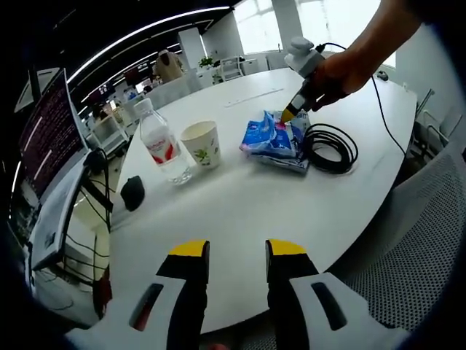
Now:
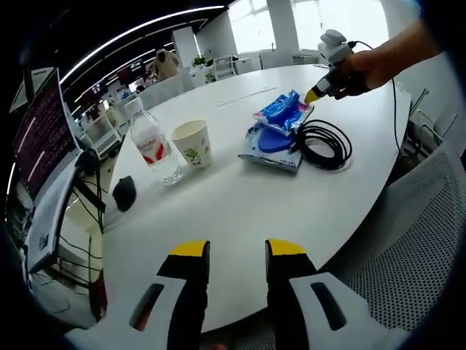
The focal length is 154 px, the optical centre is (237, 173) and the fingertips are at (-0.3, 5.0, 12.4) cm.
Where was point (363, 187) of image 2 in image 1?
[369, 190]
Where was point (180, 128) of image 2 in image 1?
[189, 129]
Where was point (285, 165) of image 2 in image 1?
[294, 166]
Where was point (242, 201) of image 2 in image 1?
[250, 202]
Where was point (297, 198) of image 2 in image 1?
[304, 200]
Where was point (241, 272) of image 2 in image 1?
[244, 272]
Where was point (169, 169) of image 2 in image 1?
[178, 169]
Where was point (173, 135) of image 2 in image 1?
[183, 135]
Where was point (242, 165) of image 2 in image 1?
[251, 165]
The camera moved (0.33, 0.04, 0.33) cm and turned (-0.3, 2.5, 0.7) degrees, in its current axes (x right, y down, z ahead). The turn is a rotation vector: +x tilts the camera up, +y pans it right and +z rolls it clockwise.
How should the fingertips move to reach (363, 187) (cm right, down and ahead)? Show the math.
Same point in image 1: (369, 190)
Lens distortion: too large to triangulate
Estimated depth ≈ 19.1 cm
Right of the camera ≈ 20.9 cm
Down from the camera ≈ 2.2 cm
From the fingertips = (right, down, depth) - fingertips = (20.9, 2.2, 19.1) - (-0.3, 5.0, 12.4) = (21.2, -2.8, 6.7) cm
If I closed now, would that point be between the fingertips? no
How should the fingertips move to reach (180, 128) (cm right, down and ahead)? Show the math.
Same point in image 1: (189, 129)
Lens distortion: small
Corrected for the turn = (189, 129) rotated by (0.3, -2.5, -0.7) degrees = (181, 128)
Parallax in x = 181 - 180 = 1 px, too small to triangulate
Estimated depth ≈ 28.3 cm
Right of the camera ≈ -11.4 cm
Down from the camera ≈ -8.9 cm
From the fingertips = (right, down, depth) - fingertips = (-11.4, -8.9, 28.3) - (-0.3, 5.0, 12.4) = (-11.1, -13.9, 15.9) cm
If I closed now, would that point be between the fingertips? no
